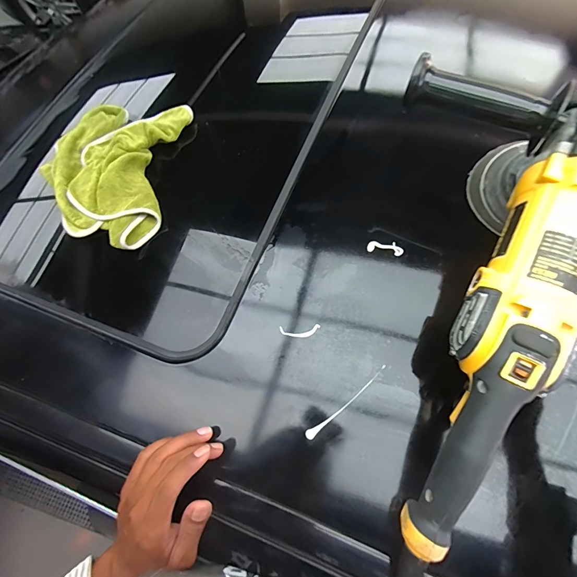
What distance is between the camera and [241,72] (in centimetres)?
173.7

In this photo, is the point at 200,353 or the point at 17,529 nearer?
the point at 200,353

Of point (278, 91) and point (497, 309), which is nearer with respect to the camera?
point (497, 309)

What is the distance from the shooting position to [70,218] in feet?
1.554

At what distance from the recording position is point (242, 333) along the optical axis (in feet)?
1.292

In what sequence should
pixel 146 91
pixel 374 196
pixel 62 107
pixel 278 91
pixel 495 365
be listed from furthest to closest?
pixel 278 91 → pixel 146 91 → pixel 62 107 → pixel 374 196 → pixel 495 365

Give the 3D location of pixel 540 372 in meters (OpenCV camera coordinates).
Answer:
(0.193, 0.064, 0.258)

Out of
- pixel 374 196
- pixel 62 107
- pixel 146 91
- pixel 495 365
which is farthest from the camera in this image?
pixel 146 91

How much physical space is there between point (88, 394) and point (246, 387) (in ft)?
0.605

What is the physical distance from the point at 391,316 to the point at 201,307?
0.222 metres

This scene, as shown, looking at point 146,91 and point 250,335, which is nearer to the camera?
point 250,335

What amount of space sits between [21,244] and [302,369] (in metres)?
1.052

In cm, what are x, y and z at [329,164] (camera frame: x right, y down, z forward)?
(5.9, -17.8, 48.3)

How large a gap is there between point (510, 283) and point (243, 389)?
0.281m

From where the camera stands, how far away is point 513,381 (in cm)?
26.3

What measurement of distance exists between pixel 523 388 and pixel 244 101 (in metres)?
1.992

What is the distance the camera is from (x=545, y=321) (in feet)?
0.860

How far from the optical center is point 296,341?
383 millimetres

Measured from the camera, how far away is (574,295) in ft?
0.871

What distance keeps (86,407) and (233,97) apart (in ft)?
5.947

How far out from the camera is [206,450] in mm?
301

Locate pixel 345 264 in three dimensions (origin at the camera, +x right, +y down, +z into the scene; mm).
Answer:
(70, -30, 416)

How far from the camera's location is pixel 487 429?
0.269 metres
